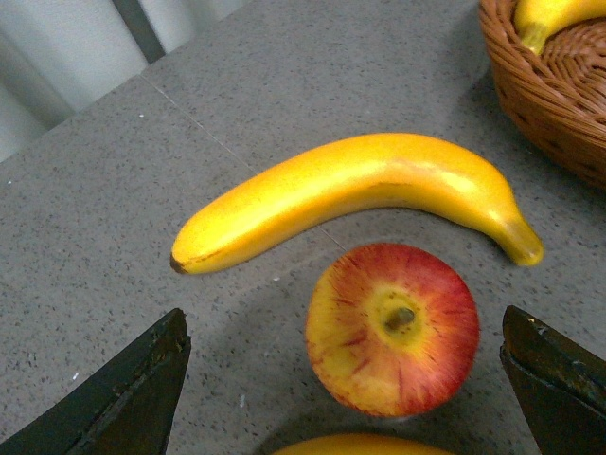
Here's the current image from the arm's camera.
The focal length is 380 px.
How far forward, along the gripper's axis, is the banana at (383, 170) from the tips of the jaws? About 4.3 inches.
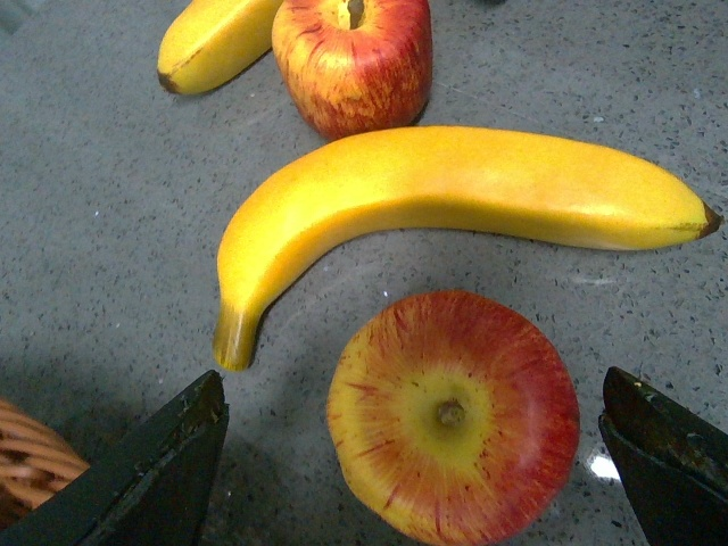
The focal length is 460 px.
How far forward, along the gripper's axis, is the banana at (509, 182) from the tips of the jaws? About 3.2 inches.
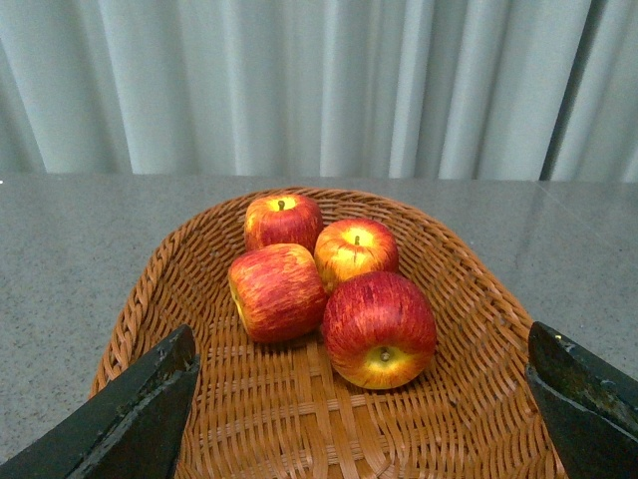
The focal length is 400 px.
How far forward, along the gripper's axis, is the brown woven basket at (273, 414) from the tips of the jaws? About 3.1 inches.
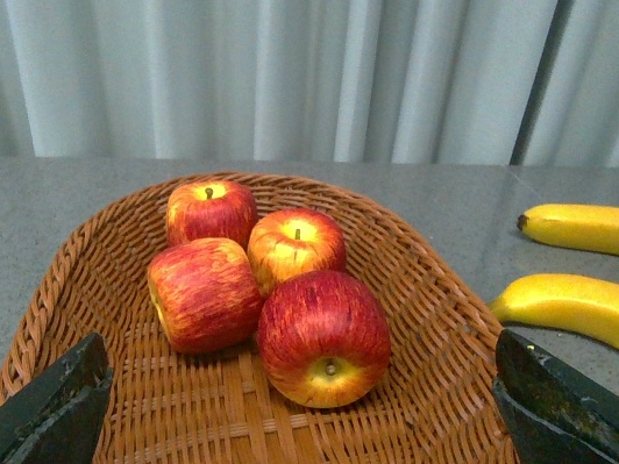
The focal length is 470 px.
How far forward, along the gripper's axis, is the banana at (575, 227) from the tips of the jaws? About 11.4 inches.
